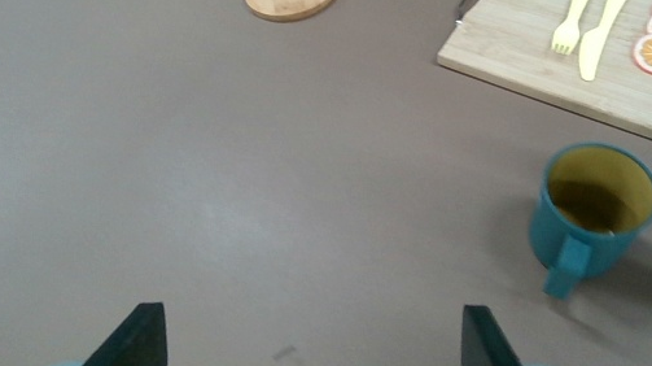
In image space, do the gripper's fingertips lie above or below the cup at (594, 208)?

below

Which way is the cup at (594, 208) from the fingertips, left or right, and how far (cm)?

right by 23.4 centimetres

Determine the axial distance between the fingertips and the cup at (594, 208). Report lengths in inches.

11.2 inches

